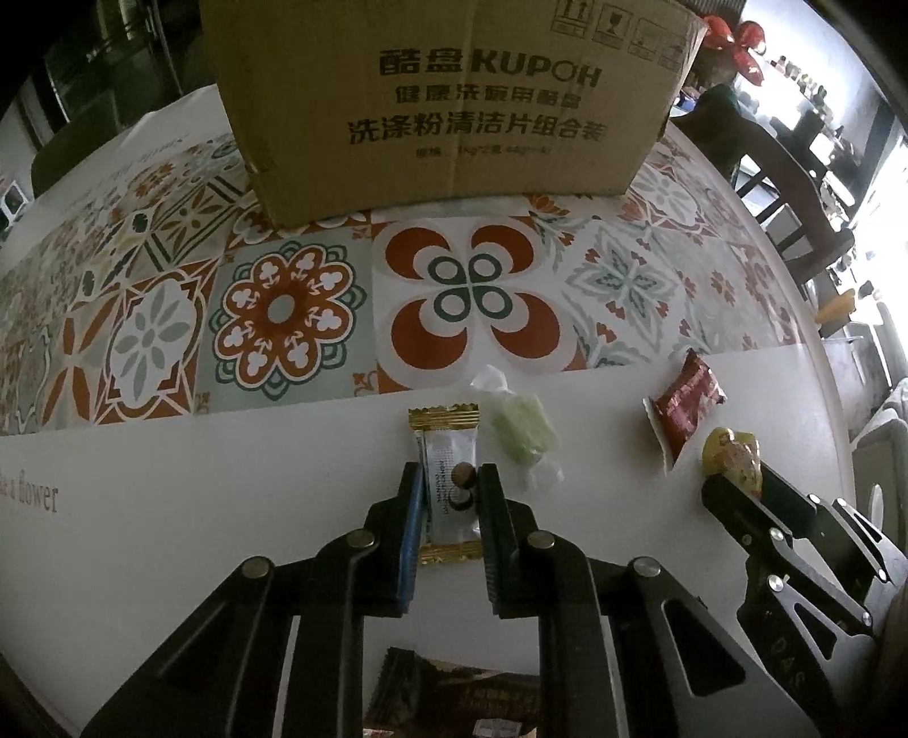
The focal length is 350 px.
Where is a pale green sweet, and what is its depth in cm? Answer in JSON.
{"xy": [521, 424], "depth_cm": 13.2}
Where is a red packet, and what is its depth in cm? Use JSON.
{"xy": [676, 416], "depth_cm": 12.2}
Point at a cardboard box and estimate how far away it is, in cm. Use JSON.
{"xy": [354, 103], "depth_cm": 10.5}
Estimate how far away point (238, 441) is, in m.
0.12
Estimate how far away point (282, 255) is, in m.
0.16
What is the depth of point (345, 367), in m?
0.14
